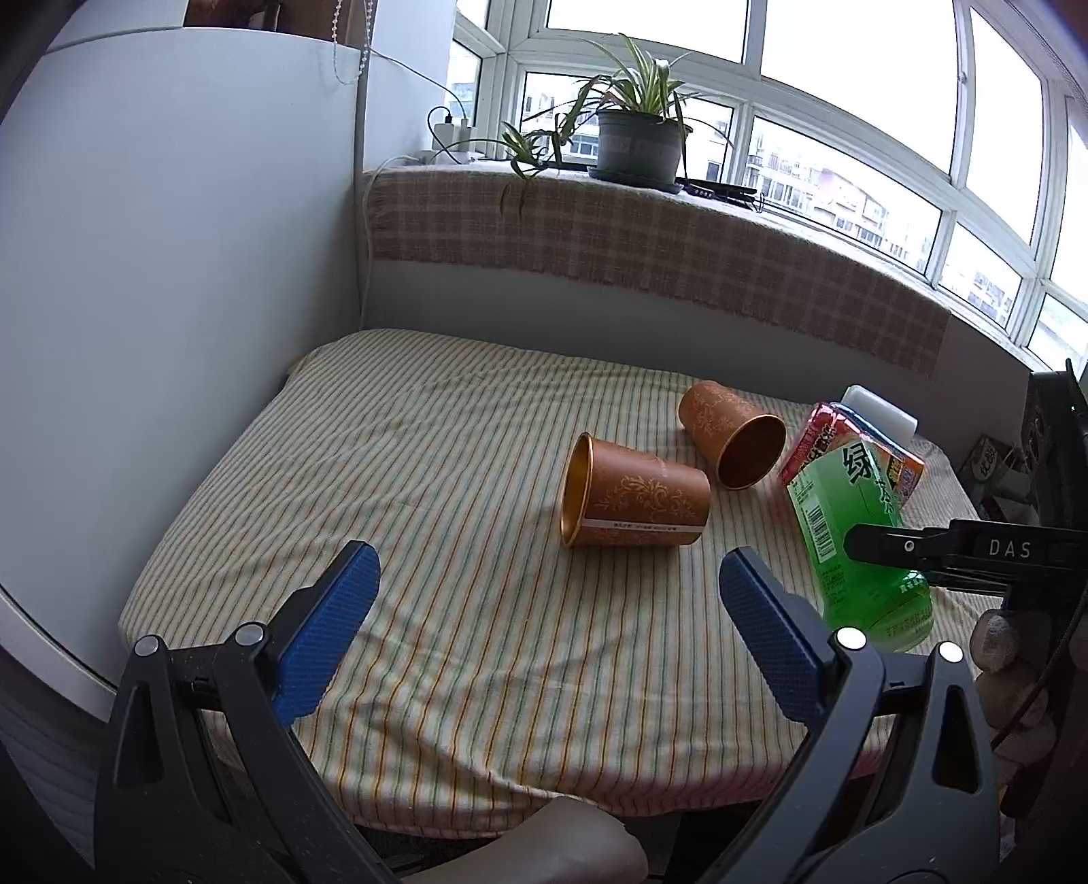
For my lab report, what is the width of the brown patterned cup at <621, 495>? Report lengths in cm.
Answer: approx. 5.8 centimeters
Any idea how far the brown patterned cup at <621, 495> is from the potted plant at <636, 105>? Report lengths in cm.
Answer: approx. 56.3 centimeters
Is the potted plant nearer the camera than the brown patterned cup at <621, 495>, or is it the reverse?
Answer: the brown patterned cup
